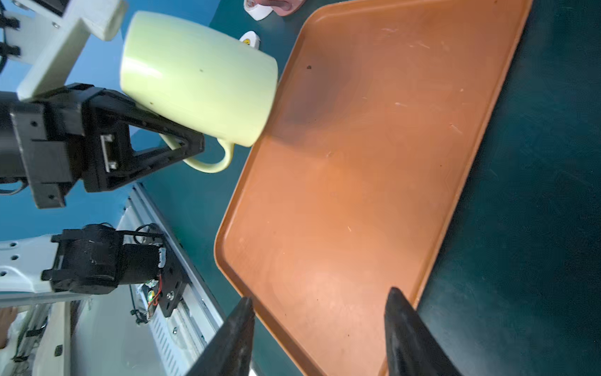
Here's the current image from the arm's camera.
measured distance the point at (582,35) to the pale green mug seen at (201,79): 28.3 centimeters
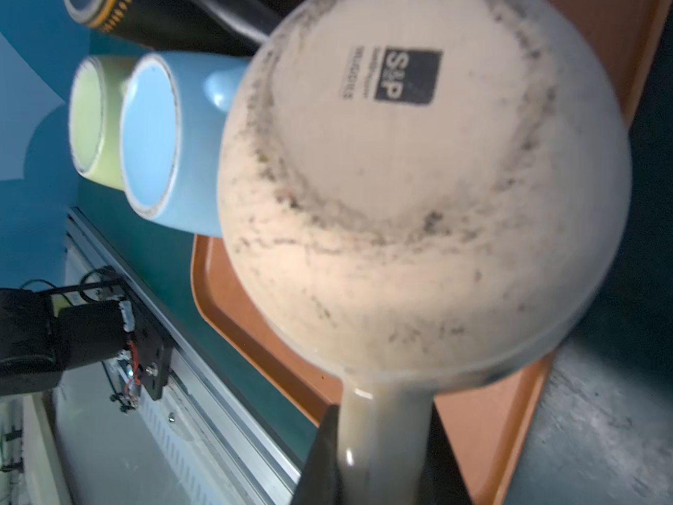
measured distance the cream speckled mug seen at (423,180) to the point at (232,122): 4.1 centimeters
